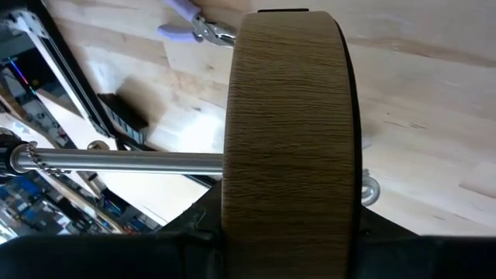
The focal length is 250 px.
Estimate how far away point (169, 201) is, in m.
0.995
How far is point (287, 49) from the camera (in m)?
0.081
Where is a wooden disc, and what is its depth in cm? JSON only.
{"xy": [291, 132], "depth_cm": 7.1}
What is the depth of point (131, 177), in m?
1.089
